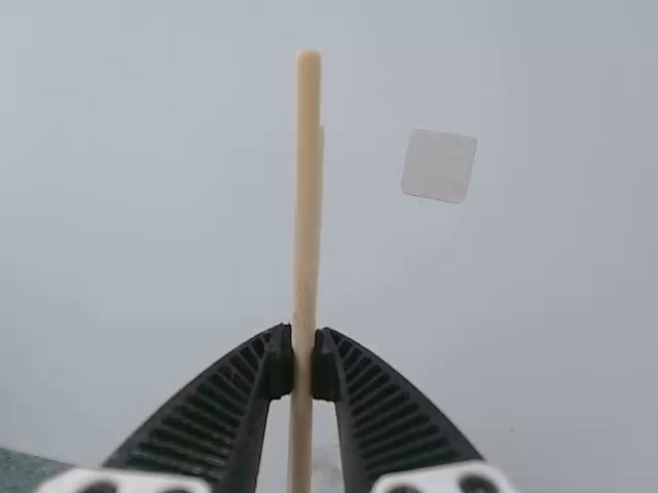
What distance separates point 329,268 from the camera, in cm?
43.9 cm.
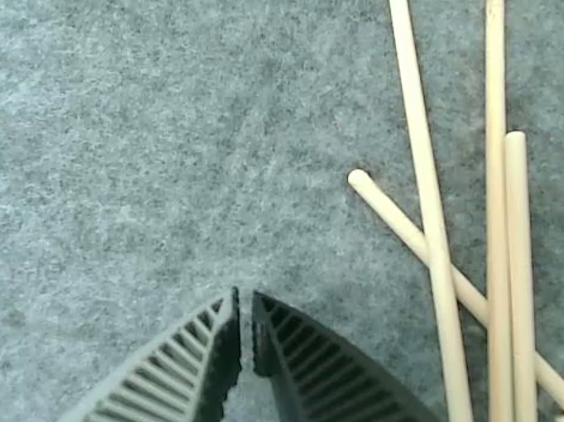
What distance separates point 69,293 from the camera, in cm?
15.5 cm.
